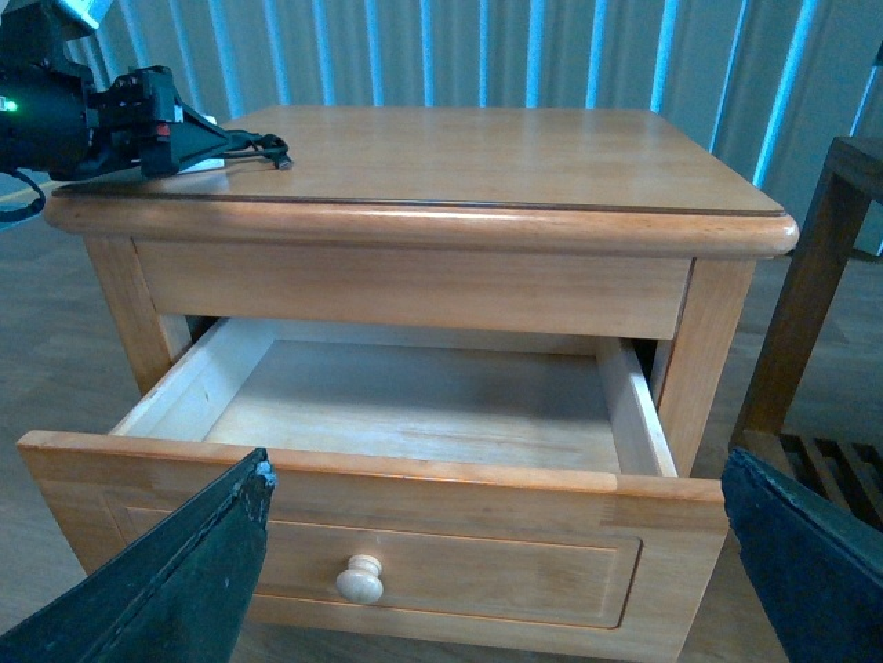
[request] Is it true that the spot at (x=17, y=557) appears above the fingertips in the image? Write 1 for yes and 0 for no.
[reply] 0
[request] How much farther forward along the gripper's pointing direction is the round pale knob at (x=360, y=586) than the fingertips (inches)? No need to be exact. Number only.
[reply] 4
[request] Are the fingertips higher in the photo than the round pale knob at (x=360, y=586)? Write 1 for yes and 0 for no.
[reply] 1
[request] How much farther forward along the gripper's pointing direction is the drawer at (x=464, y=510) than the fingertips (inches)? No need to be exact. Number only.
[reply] 5
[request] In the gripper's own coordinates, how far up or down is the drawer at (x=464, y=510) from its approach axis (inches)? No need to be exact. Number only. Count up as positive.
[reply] -6
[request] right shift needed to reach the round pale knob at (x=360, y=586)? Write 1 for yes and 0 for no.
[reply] 0
